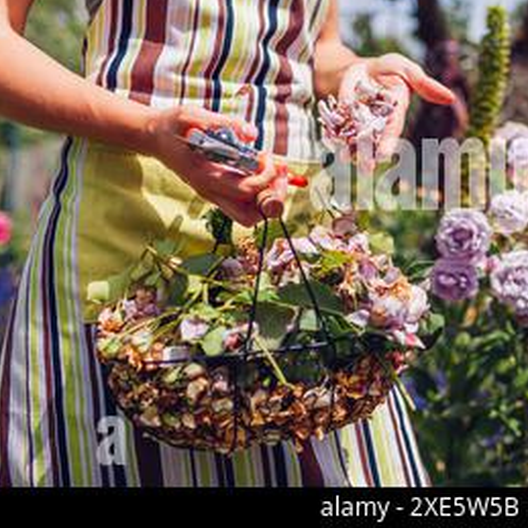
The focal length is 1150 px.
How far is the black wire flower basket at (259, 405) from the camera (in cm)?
105.8
